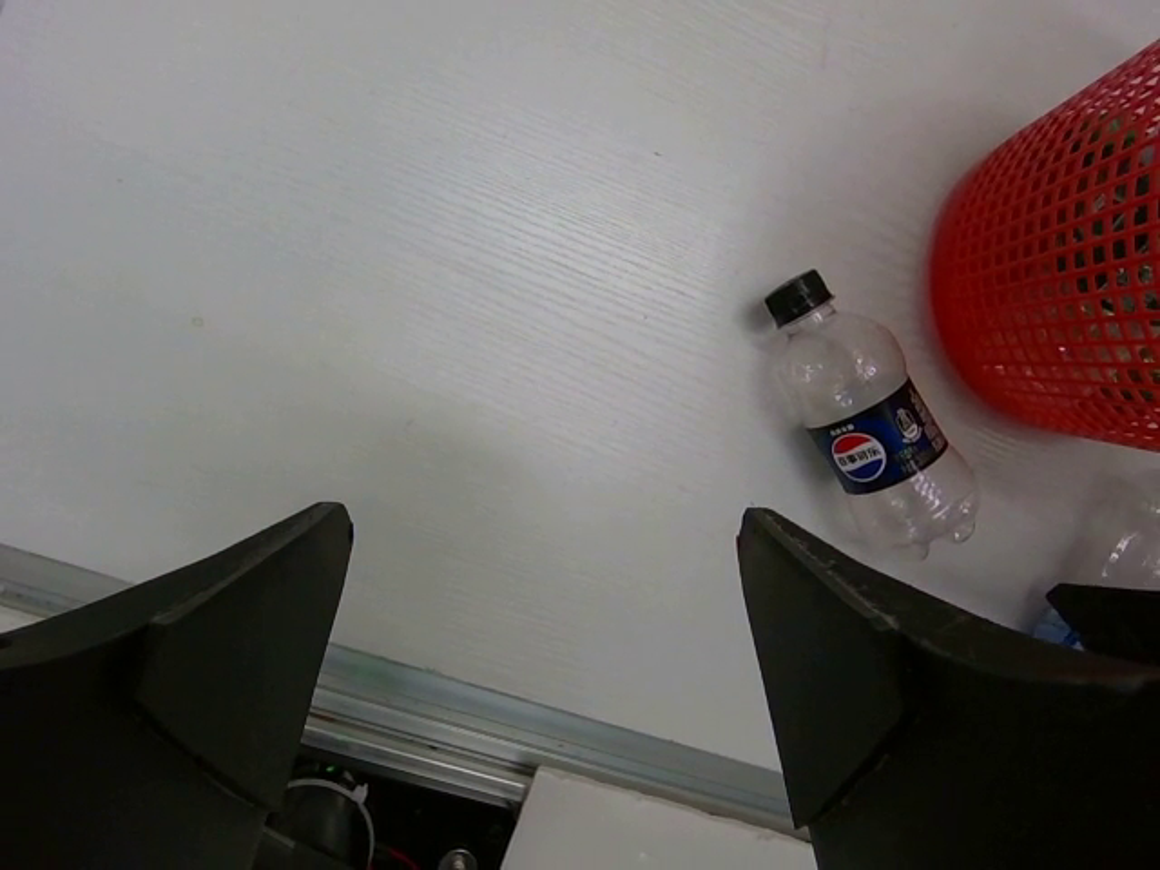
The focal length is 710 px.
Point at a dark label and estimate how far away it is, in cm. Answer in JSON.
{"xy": [876, 448], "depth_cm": 34.3}
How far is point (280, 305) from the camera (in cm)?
34.1
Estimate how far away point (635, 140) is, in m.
0.365
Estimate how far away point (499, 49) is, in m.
0.351
